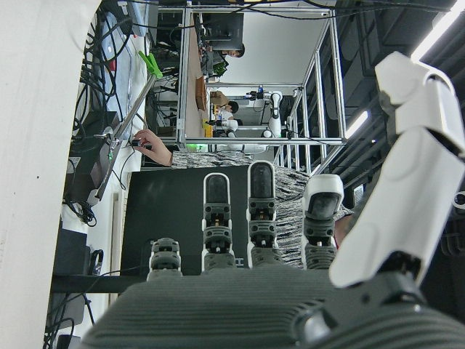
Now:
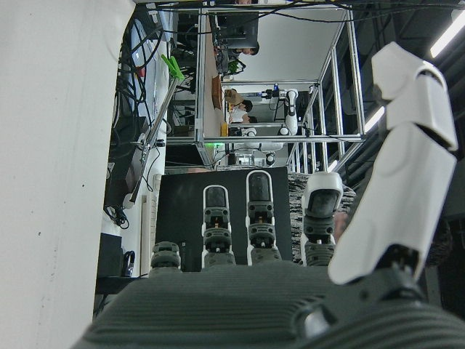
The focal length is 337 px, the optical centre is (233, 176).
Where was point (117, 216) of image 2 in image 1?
[84, 213]
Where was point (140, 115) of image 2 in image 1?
[110, 109]
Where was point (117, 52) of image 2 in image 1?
[82, 42]
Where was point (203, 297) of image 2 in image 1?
on the gripper
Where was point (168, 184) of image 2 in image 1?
[138, 180]
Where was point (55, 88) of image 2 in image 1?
[5, 73]
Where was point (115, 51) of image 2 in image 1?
[80, 41]
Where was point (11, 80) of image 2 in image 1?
out of view
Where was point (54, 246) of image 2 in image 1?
[0, 239]
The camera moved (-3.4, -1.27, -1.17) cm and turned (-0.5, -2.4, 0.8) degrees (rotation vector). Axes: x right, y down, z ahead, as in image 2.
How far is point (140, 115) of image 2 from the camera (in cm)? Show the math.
In image 1: (110, 109)
Lens distortion: small
With the camera's turn undone = (110, 109) rotated by (0.5, 2.4, -0.8) degrees = (125, 109)
Disparity in x = 125 - 140 = -15 px
Pixels from centre = 125 - 233 = -108 px
Depth = (focal length * move right - pixels from centre * move ahead) / disparity = (337 * (-3.4) - (-108) * (-1.17)) / (-15) = (-1145.8 - 126.36) / (-15) = -1272.16 / (-15) = 84.8 cm
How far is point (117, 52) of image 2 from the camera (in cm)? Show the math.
In image 1: (82, 42)
Lens distortion: small
With the camera's turn undone = (82, 42) rotated by (0.5, 2.4, -0.8) degrees = (96, 43)
Disparity in x = 96 - 117 = -21 px
Pixels from centre = 96 - 233 = -137 px
Depth = (focal length * move right - pixels from centre * move ahead) / disparity = (337 * (-3.4) - (-137) * (-1.17)) / (-21) = (-1145.8 - 160.29) / (-21) = -1306.09 / (-21) = 62.2 cm
